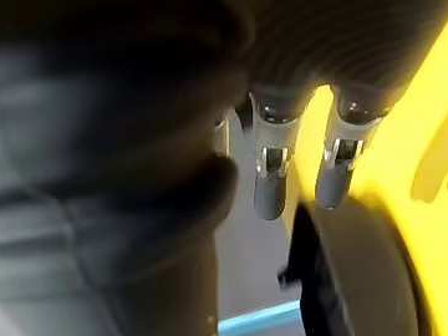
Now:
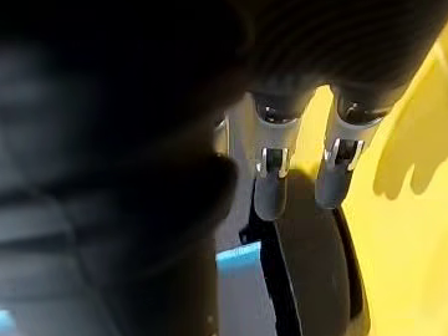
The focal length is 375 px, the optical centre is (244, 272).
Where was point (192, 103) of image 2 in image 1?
on the gripper
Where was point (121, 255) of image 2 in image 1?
on the gripper
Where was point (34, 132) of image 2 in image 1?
on the gripper
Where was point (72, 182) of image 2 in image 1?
on the gripper
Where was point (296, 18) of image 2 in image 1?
on the gripper
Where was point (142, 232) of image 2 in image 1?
on the gripper
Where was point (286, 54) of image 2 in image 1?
on the gripper
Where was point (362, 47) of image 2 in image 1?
on the gripper
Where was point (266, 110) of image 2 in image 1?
on the gripper
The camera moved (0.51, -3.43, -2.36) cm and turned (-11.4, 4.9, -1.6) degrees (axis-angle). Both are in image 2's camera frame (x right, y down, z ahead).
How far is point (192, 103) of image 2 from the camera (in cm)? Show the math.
Same point in image 1: it moves with the camera, so can't triangulate
Depth ≈ 5.5 cm
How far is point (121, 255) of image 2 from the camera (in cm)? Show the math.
Same point in image 1: it moves with the camera, so can't triangulate
Depth ≈ 6.3 cm
